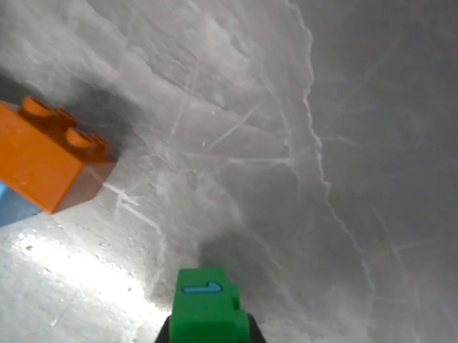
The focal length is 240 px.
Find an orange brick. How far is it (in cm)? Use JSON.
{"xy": [30, 146], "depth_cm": 7.7}
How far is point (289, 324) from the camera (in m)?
0.119
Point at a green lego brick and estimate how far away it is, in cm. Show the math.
Position in the image: (209, 324)
Opposite edges: (170, 340), (249, 340)
Size in the image = 249 − 170 = 79 px
True size ≈ 2.5 cm
Depth = focal length × true size / size in the image = 240 × 2.5 / 79 = 7.6 cm
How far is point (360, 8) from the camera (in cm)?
10.5
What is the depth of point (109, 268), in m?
0.112
